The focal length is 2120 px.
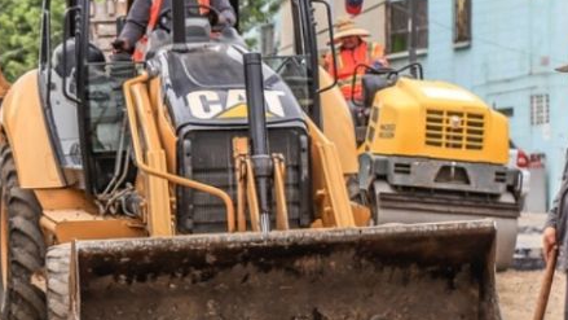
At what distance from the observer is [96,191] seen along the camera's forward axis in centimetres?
1422

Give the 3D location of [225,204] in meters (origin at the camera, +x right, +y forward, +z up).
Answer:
(-0.35, 12.77, -0.26)

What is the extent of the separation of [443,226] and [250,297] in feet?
3.84

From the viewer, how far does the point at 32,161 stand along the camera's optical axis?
47.8ft

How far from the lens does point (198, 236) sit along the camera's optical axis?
11809mm

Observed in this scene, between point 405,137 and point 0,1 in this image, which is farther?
point 0,1

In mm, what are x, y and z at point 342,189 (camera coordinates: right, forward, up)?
(354, 12897, -181)

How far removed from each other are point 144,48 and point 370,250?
2751 millimetres

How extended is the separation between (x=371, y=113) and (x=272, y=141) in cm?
712

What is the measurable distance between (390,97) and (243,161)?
7043 mm

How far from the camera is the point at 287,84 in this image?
13897mm

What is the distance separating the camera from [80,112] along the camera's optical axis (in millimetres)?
14033

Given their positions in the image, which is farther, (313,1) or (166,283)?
(313,1)

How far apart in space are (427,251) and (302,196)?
113 cm

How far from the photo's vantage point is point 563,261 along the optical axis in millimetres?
9799

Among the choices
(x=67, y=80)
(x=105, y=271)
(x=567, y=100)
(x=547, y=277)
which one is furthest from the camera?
(x=567, y=100)

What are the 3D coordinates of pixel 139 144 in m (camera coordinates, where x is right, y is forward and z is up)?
(-0.89, 13.10, 0.10)

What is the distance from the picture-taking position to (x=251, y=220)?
12701mm

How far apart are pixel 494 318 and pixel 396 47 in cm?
3674

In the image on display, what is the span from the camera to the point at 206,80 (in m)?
13.2

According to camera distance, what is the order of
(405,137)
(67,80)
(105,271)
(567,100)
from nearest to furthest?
(105,271) < (67,80) < (405,137) < (567,100)

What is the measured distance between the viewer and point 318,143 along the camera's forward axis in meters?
13.0

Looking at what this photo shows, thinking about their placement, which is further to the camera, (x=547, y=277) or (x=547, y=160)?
(x=547, y=160)
